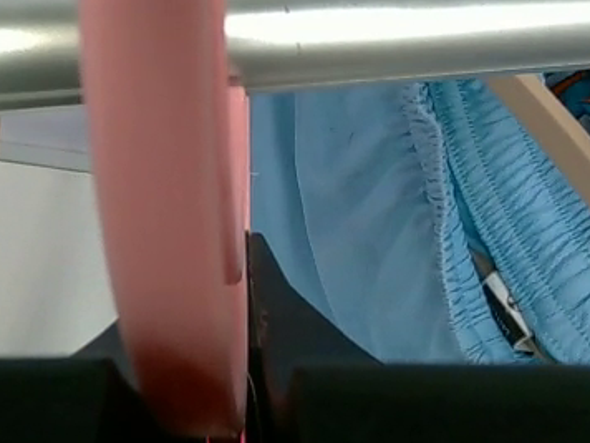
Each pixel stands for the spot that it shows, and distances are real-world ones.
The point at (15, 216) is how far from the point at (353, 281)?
41.1 cm.
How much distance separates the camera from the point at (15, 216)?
62.5 cm.
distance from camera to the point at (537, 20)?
10.5 cm.
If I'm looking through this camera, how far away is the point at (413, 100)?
26.6 cm.
